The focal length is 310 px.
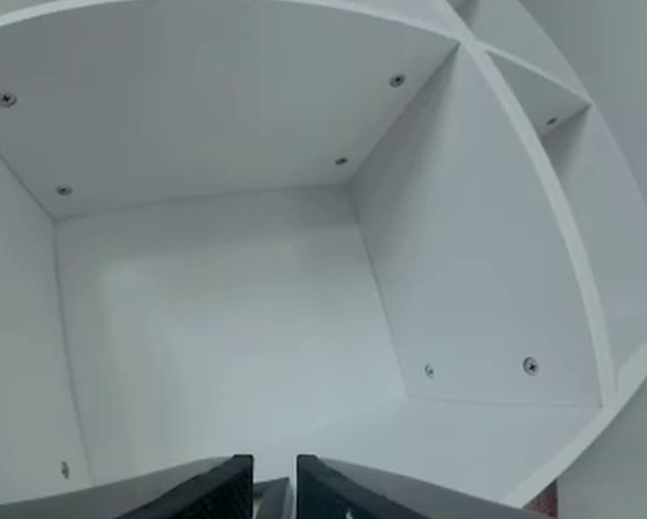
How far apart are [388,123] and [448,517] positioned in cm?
34.7

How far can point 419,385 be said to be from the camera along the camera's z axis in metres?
0.35

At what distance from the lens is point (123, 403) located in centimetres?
27.0

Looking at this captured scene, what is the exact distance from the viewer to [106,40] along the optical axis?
0.15 m

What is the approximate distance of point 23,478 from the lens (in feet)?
0.41

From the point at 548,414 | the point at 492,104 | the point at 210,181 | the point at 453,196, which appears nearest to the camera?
the point at 548,414

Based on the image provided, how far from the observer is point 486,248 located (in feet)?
0.86

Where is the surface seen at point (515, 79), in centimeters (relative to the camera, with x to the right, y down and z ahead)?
(20.4, -19.1, 29.7)

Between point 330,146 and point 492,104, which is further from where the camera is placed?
point 330,146

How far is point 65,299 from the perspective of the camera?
276 millimetres

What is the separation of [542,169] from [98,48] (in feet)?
1.02

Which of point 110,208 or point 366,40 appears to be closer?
point 366,40

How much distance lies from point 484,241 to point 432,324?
109 millimetres

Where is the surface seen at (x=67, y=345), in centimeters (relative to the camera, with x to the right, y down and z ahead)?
(-28.0, 8.8, 26.4)

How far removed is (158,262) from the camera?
0.33m

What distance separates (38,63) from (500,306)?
38.3 centimetres

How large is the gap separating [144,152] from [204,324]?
0.19m

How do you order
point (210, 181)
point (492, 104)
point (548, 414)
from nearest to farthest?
point (548, 414), point (492, 104), point (210, 181)

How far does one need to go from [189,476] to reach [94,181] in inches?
12.18

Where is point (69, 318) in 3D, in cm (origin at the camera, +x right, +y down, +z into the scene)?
(-28.0, 5.8, 27.2)

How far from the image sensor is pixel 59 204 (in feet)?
0.89

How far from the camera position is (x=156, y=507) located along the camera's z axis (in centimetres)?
4.9

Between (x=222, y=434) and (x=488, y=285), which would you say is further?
(x=222, y=434)
